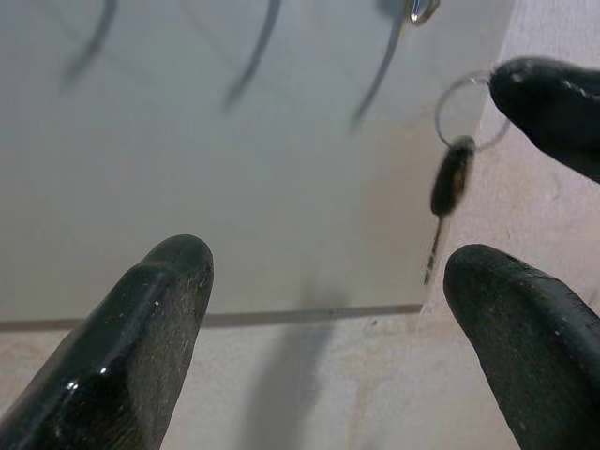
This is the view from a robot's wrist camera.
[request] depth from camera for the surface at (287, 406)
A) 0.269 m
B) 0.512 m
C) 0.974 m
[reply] A
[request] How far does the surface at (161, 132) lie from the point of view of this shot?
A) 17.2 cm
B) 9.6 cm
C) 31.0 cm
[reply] A
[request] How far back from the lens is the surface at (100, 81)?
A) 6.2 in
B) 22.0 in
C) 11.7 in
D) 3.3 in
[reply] A
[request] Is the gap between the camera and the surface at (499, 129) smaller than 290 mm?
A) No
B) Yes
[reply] B
